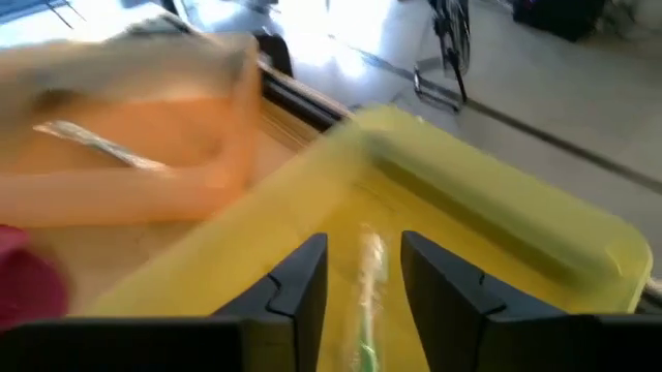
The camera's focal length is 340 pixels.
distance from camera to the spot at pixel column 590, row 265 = 7.9 in
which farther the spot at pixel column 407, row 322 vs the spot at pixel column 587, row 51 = the spot at pixel column 587, row 51
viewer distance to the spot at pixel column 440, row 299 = 2.9 in
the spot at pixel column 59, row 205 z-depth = 9.5 in
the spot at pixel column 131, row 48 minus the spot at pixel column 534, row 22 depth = -77.6 in
